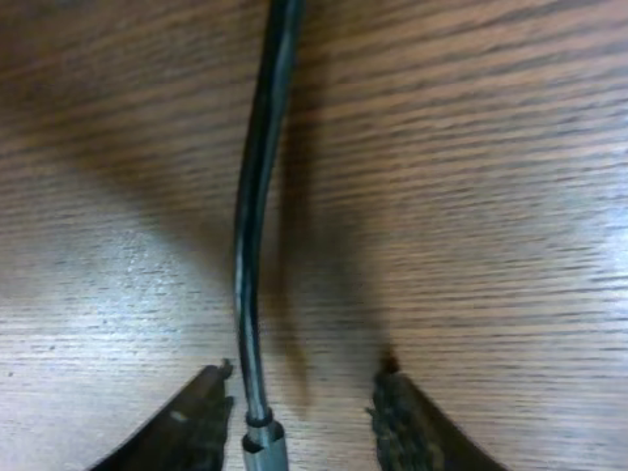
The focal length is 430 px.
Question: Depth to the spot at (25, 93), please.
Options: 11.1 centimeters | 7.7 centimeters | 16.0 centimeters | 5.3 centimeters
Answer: 7.7 centimeters

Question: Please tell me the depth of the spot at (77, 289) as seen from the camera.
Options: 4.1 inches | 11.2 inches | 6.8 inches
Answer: 4.1 inches

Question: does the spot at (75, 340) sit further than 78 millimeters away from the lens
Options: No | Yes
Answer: Yes

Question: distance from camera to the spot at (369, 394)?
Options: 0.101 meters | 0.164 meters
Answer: 0.101 meters

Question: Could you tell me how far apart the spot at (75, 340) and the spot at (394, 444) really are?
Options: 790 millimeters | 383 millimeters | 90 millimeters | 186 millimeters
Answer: 90 millimeters

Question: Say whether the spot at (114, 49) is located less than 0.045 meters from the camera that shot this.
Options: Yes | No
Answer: No

